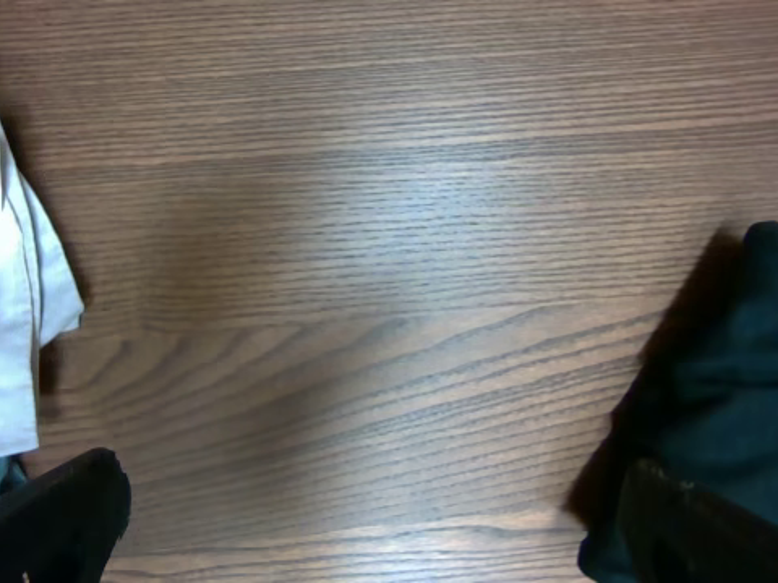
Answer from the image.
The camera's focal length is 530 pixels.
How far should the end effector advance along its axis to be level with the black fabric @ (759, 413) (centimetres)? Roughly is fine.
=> 15 centimeters from the fingertips.
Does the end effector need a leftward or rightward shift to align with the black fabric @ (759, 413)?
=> That's right.
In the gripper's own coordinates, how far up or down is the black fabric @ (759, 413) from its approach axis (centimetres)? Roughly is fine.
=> Move the gripper 11 centimeters down.
